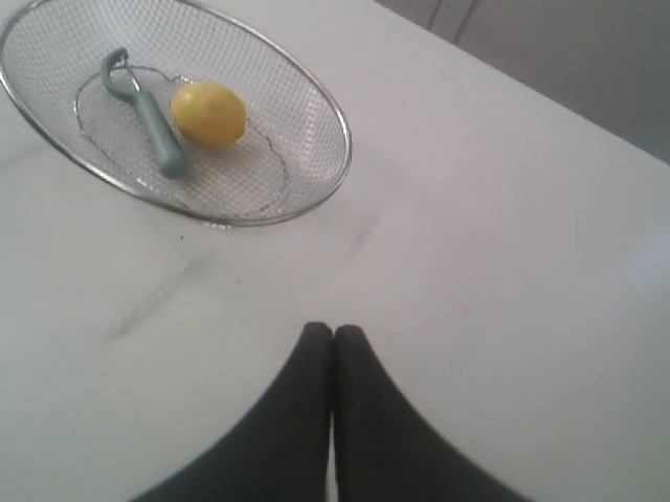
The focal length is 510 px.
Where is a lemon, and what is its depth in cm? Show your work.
Pixel: (207, 112)
Opposite edges: (195, 141), (223, 86)
Size in pixels = sqrt((223 - 195)^2 + (141 - 86)^2) = 62 px
True size: about 5.4 cm
Depth = focal length * true size / size in pixels = 510 * 5.4 / 62 = 44.4 cm
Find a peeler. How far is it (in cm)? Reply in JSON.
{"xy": [171, 157], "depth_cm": 43.1}
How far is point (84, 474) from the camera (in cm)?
31.3
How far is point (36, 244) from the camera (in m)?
0.39
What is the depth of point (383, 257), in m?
0.46
